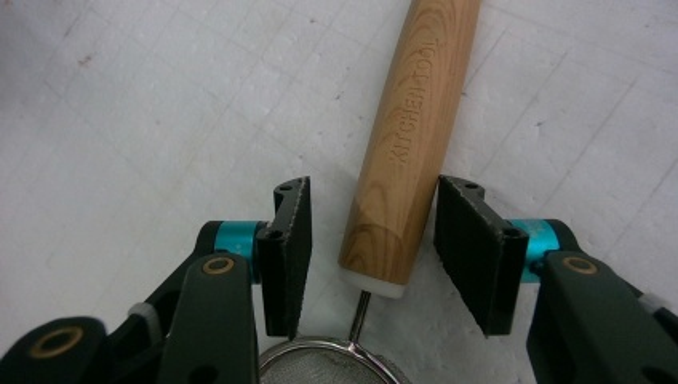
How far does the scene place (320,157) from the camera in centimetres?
12.6

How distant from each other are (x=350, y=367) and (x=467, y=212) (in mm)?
66

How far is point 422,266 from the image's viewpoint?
108mm

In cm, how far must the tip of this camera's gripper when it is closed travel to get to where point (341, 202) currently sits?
1.2

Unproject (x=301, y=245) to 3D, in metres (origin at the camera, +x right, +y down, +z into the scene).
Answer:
(-0.009, 0.013, 0.083)

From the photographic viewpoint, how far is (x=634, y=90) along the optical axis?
0.097 meters

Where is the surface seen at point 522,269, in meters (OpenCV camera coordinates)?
(0.034, 0.014, 0.063)

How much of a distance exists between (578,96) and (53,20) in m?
0.261

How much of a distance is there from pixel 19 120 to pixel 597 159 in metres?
0.269

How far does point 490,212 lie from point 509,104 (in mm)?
53

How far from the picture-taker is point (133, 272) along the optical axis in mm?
146

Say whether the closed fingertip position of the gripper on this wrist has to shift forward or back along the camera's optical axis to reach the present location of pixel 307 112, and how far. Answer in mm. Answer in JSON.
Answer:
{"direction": "forward", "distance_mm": 19}

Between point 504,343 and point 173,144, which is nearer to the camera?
point 504,343

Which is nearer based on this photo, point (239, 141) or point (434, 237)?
point (434, 237)

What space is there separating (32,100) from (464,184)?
9.13 inches

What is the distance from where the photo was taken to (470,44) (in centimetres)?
10.6

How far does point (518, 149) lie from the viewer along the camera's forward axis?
10.4 cm

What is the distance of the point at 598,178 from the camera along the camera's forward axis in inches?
3.78

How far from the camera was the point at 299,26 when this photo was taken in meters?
0.139

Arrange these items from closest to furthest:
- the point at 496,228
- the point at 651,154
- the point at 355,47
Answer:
1. the point at 496,228
2. the point at 651,154
3. the point at 355,47

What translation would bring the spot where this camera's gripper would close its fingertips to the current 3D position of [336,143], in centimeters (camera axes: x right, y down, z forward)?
(-1.0, -2.4, 1.2)

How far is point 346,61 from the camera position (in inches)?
5.08

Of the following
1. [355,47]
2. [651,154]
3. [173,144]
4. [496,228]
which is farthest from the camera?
[173,144]

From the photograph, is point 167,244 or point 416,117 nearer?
point 416,117

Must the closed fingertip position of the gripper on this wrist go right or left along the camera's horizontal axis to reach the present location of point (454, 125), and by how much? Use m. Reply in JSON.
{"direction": "right", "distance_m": 0.029}

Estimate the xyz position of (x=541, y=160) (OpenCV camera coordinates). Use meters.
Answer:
(0.060, -0.009, 0.102)

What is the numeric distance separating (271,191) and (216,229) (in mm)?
51
